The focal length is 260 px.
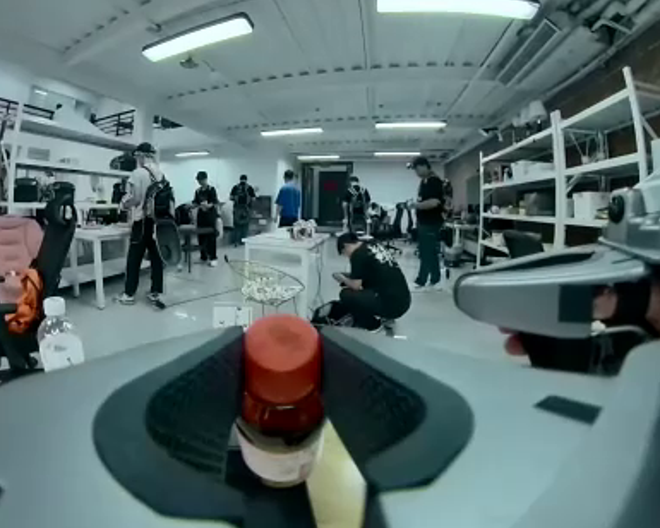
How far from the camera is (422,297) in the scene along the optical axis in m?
3.406

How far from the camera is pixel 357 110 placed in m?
4.332

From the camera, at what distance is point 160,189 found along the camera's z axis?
205.3 centimetres

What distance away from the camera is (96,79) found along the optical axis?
198.8 centimetres

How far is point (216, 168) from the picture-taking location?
4.666 metres

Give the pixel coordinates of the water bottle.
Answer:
(59, 336)

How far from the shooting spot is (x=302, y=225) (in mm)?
2227

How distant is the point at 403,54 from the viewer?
2.474 meters

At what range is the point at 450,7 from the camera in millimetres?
1249

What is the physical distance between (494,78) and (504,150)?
3.202 feet

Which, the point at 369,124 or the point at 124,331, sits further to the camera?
the point at 369,124

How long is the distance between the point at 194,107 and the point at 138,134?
1.245 m

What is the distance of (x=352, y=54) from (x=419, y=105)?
212.2cm

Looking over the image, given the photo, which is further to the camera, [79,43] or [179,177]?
[179,177]

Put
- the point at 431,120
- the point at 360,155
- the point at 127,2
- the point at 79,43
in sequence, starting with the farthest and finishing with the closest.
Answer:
the point at 360,155, the point at 431,120, the point at 79,43, the point at 127,2

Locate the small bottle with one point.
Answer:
[283,390]

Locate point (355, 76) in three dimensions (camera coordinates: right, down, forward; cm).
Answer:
(43.3, -245.4, 288.8)

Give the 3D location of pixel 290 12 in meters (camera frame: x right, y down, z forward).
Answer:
(-0.276, -2.317, 1.685)

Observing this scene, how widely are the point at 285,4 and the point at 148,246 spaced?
2.722 m
